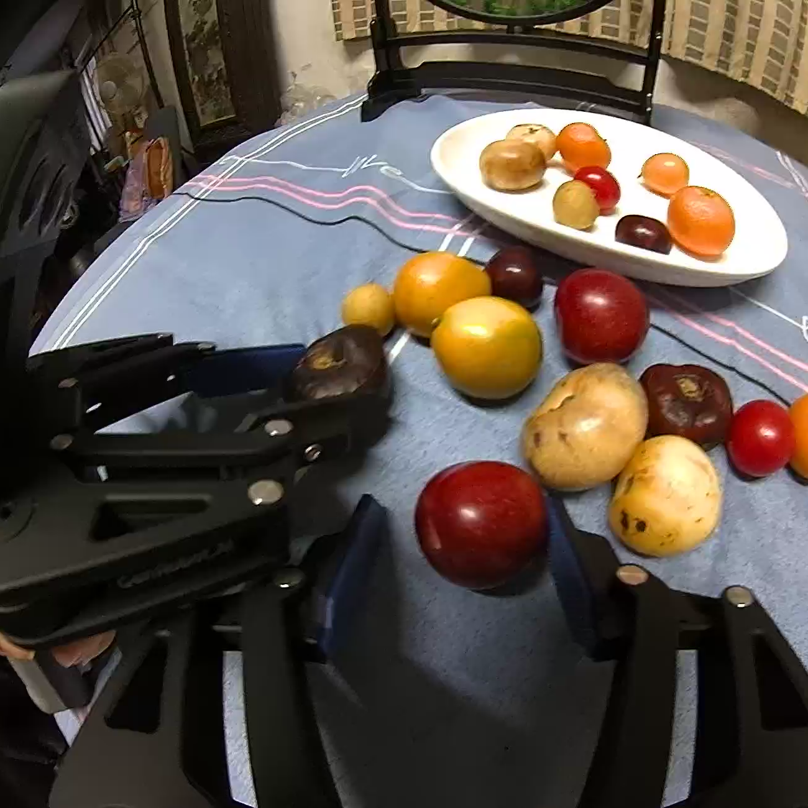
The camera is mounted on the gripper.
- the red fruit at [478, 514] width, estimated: 3.6 cm
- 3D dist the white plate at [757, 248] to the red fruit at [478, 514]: 24.7 cm
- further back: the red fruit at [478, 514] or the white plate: the white plate
